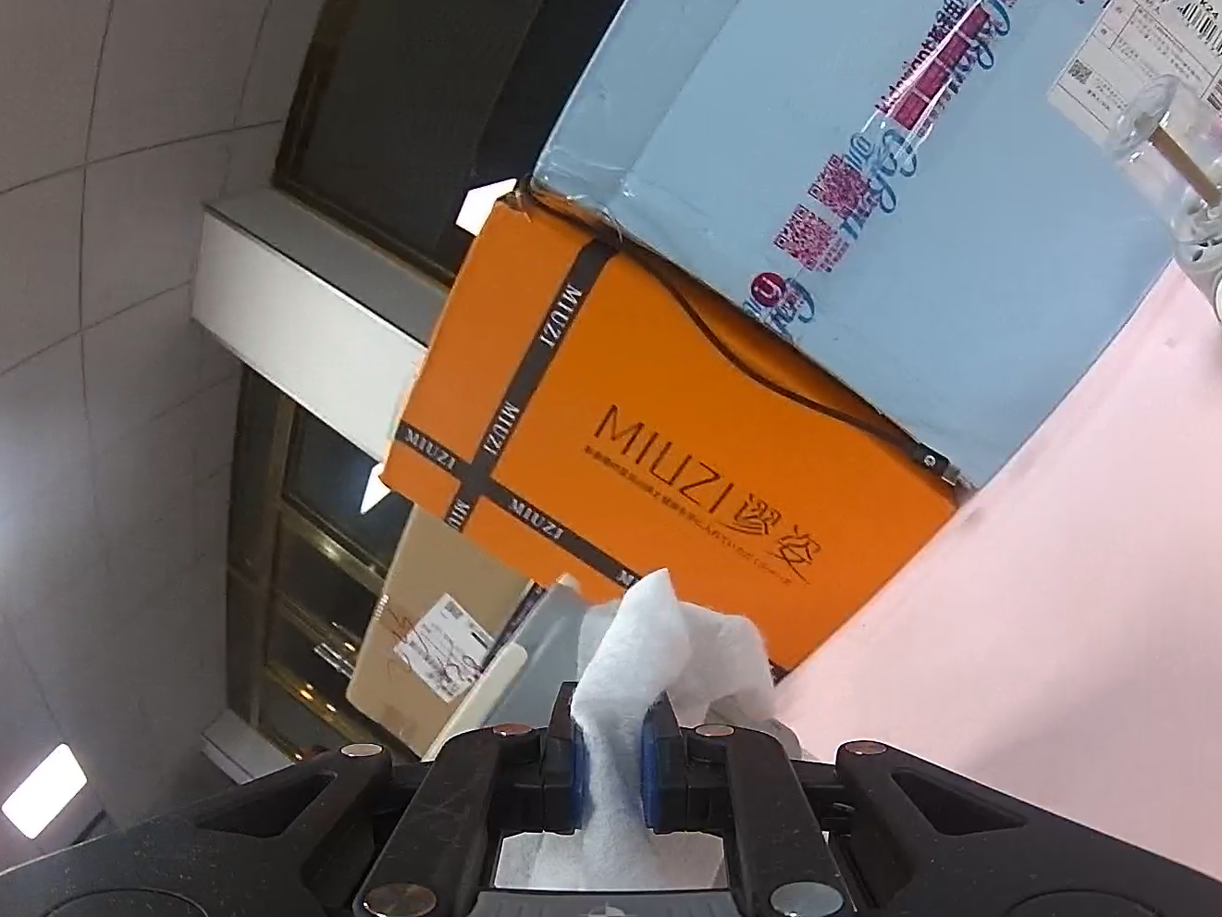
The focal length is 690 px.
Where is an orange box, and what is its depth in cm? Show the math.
Position in the image: (584, 424)
Endpoints: (438, 327), (877, 588)
Apparent size = sqrt((877 - 438)**2 + (588 - 327)**2) = 511 px
Actual size ~ 29.4 cm
Depth = focal length * actual size / apparent size = 690 * 29.4 / 511 = 39.7 cm
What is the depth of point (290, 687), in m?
4.289
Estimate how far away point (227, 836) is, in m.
0.060
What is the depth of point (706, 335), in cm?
33.2
